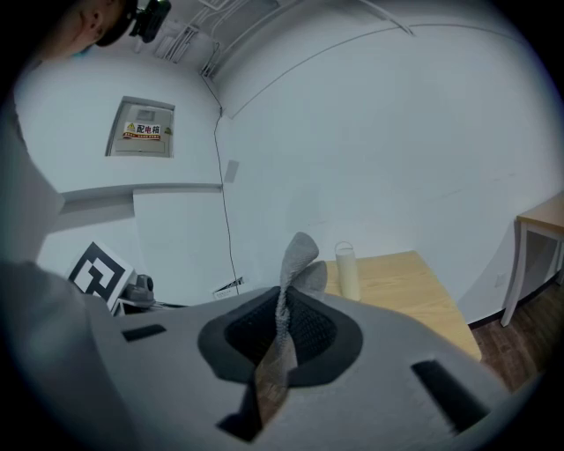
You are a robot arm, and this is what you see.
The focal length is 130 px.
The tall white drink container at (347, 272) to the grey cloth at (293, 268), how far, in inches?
12.6 in
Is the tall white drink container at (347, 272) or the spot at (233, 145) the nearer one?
The tall white drink container at (347, 272) is in front.
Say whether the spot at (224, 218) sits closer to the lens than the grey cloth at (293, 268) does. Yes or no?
No
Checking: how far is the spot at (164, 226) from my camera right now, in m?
Its depth is about 0.665 m.
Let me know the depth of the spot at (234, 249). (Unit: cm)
105.5 cm or so.
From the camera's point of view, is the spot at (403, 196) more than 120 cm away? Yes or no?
No
